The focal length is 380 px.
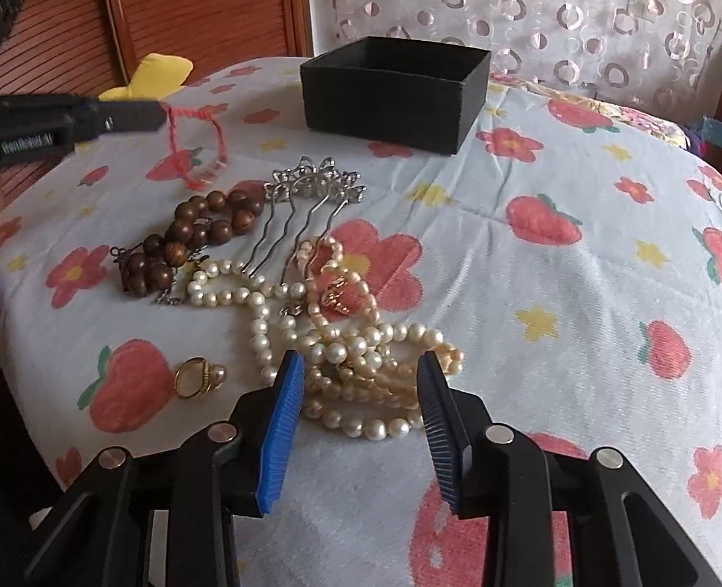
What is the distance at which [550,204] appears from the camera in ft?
0.70

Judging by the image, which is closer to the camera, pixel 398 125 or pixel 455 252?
pixel 455 252

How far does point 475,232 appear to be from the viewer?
19.8 cm

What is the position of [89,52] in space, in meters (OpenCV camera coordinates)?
(-0.658, -0.566, 0.580)

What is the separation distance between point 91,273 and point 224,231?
97 millimetres

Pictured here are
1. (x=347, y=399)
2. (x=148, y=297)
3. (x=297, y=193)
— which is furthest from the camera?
(x=297, y=193)

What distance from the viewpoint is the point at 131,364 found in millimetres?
150

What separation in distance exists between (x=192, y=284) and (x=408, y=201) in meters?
0.13

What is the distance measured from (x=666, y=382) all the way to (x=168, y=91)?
0.87 meters

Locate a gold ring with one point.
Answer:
(197, 377)

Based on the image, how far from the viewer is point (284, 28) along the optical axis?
1.12 m

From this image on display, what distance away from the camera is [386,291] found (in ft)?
0.57

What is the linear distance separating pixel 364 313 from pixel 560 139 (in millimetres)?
249

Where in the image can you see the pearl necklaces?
(355,346)

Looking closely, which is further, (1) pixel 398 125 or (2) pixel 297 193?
(1) pixel 398 125

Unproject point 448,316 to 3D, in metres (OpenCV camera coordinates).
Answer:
(0.039, 0.010, 0.163)

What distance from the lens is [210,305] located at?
0.17 m

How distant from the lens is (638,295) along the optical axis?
162 mm

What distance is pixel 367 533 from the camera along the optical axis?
10.6 centimetres

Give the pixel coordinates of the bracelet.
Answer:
[197, 144]
